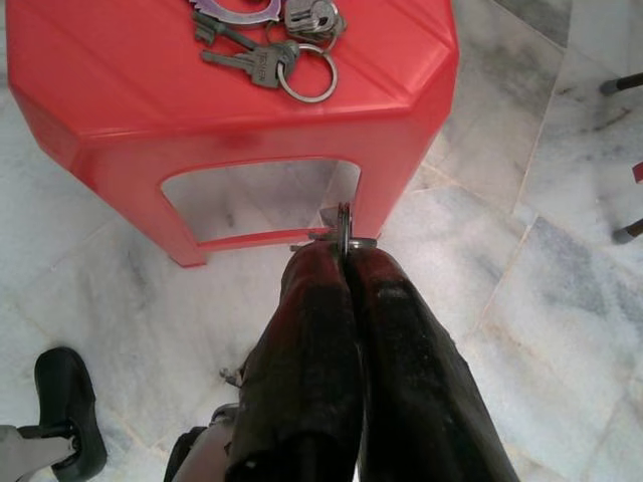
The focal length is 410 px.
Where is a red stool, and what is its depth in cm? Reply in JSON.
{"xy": [119, 97], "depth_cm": 23.5}
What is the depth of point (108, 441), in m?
0.612
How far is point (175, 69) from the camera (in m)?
0.237
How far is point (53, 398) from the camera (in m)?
0.576
